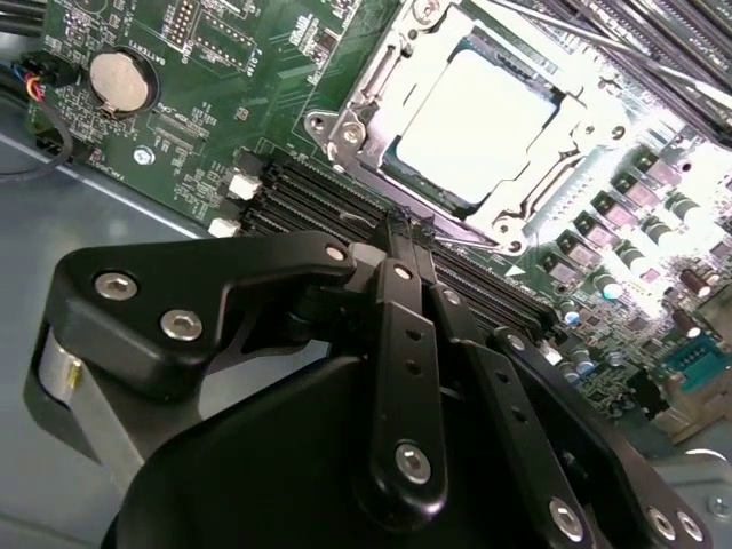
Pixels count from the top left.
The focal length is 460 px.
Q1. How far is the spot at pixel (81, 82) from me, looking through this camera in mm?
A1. ~163 mm.

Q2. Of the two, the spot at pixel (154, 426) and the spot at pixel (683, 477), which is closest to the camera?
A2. The spot at pixel (154, 426).

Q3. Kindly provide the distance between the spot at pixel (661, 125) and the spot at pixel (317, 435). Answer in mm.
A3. ~166 mm.

